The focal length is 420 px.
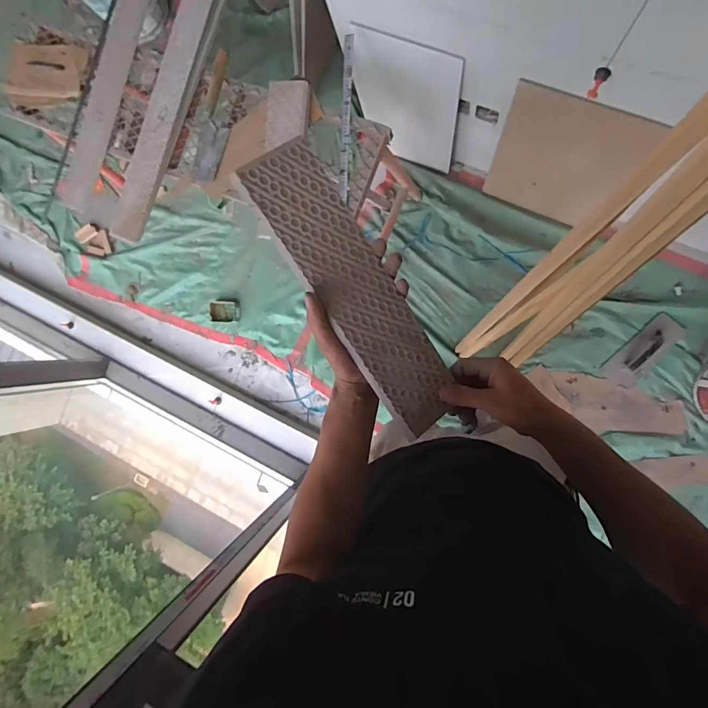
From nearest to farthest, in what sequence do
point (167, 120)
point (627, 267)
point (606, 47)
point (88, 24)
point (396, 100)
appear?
point (627, 267)
point (606, 47)
point (167, 120)
point (396, 100)
point (88, 24)

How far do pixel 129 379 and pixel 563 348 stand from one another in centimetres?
179.1

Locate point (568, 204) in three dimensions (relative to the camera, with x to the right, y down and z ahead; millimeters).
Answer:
(709, -492, 1371)

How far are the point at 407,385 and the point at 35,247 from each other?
2.298 m

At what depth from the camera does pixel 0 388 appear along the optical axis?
5.171ft

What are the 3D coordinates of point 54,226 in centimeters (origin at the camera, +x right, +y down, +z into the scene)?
(-146.3, -62.1, 202.8)

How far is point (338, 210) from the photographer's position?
0.517m

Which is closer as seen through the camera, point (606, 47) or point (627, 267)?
point (627, 267)

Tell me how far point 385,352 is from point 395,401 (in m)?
0.065

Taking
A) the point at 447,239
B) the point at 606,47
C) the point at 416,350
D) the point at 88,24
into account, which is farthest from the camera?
the point at 88,24

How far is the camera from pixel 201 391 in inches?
69.83

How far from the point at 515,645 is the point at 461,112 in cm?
135.2

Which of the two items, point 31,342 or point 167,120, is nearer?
point 167,120

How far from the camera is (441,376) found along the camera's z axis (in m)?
0.564

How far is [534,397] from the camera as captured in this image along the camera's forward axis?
1.779 feet

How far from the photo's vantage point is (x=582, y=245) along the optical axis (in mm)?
744

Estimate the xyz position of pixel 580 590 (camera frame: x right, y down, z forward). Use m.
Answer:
(0.284, 0.297, 0.521)

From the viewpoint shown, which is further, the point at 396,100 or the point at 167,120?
the point at 396,100

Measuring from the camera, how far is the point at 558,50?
0.925m

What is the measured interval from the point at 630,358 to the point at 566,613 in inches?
51.05

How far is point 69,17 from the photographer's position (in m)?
1.921

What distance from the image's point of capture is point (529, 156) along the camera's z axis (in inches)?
52.94

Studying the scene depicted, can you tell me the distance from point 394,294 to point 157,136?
106.5cm
